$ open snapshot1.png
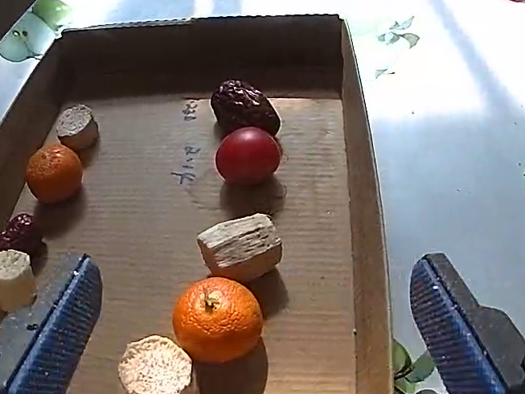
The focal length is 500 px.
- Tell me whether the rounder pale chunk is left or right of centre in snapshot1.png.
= left
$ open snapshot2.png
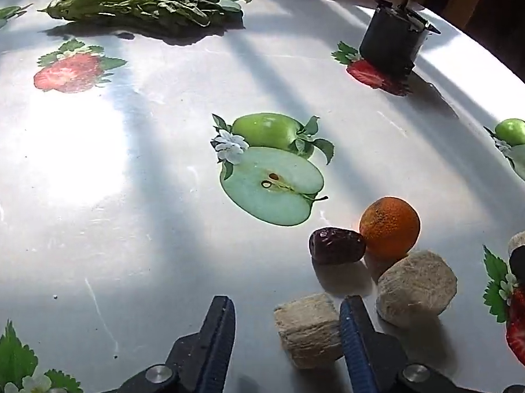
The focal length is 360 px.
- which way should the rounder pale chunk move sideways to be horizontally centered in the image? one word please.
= left
